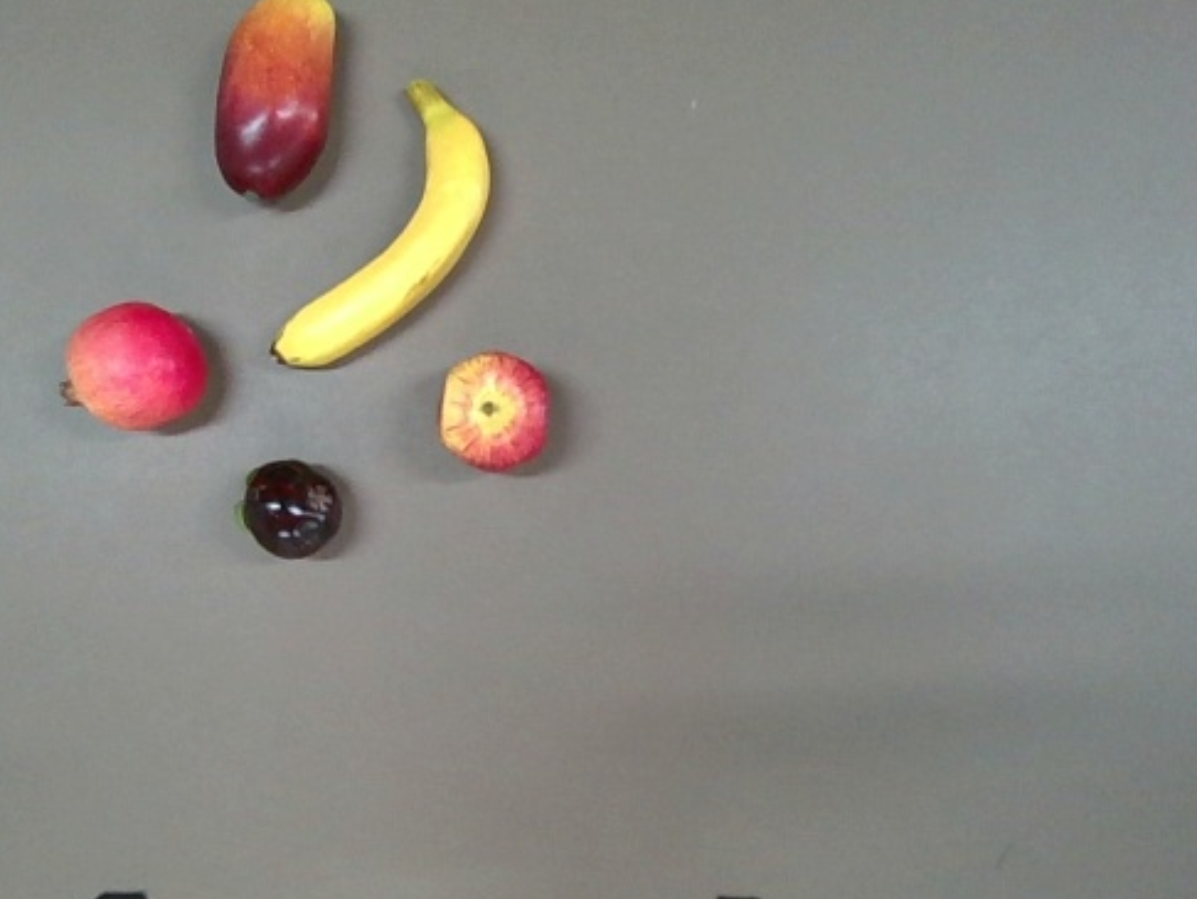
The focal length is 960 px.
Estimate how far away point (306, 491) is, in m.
0.572
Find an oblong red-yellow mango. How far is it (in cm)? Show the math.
Pixel: (277, 94)
Edges: (221, 85), (331, 101)
Span in pixels = √((331 - 221)² + (101 - 85)²) = 111 px
Real span ≈ 6.2 cm
Depth = focal length · real span / span in pixels = 960 · 6.2 / 111 = 53.6 cm
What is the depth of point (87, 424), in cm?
62.2
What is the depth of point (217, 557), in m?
0.629
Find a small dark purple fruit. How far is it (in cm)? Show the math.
Pixel: (291, 511)
Edges: (240, 509), (341, 509)
Span in pixels = 341 - 240 = 101 px
Real span ≈ 6.0 cm
Depth = focal length · real span / span in pixels = 960 · 6.0 / 101 = 57.0 cm
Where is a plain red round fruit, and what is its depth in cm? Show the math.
Pixel: (139, 365)
Edges: (67, 366), (208, 366)
Span in pixels = 208 - 67 = 141 px
Real span ≈ 7.9 cm
Depth = focal length · real span / span in pixels = 960 · 7.9 / 141 = 53.8 cm
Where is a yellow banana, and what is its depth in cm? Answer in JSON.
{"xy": [397, 242], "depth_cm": 57.1}
